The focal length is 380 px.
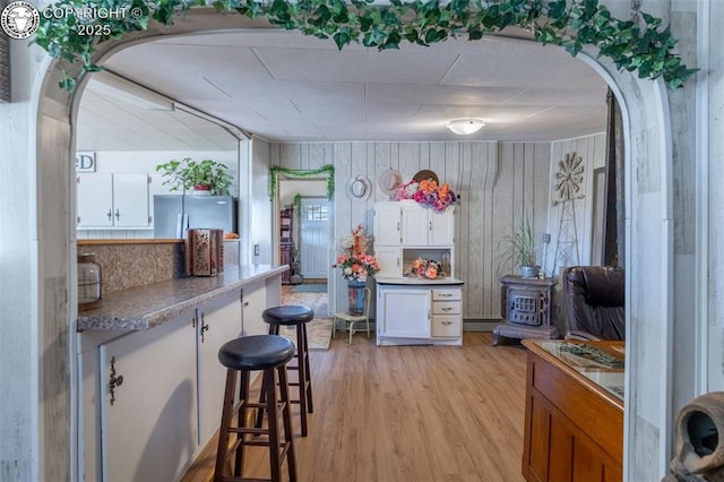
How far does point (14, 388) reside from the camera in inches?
42.9

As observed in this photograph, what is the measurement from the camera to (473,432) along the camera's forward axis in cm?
249

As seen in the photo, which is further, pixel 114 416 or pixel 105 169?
pixel 105 169

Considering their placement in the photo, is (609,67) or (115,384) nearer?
(609,67)

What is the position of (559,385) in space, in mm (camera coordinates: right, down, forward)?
(851, 622, 1619)

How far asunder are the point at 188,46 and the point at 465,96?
195 centimetres

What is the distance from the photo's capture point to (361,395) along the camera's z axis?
303 cm

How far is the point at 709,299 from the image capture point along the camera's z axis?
1.04 m

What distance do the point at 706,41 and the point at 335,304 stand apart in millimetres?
4211

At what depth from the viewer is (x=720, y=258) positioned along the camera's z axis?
1.02m

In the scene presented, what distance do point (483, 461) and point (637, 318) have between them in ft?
4.92

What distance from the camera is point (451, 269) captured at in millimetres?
4496

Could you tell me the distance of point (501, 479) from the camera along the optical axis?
6.66ft

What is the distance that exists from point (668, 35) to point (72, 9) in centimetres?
162

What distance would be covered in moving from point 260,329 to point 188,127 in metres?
2.24

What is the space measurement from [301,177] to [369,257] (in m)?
1.37

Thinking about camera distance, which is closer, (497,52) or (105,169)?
(497,52)

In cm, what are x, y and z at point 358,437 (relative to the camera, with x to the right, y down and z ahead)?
(-3, 128, 244)

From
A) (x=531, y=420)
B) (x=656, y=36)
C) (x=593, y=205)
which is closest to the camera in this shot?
(x=656, y=36)

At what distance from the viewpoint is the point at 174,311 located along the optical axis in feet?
4.59

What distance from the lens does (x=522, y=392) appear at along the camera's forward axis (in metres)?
3.11

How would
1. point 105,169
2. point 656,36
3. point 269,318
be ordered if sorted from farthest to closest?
point 105,169
point 269,318
point 656,36

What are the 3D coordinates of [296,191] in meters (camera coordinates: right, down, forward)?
(-1.58, -1.20, 9.12)
